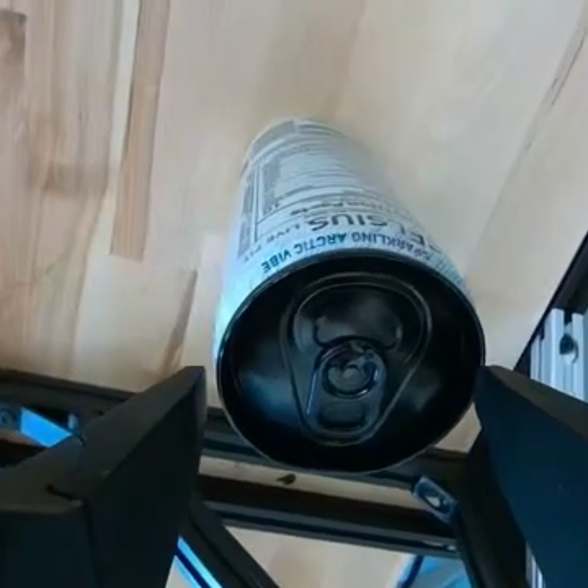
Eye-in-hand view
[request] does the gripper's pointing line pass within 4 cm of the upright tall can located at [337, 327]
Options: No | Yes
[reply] Yes
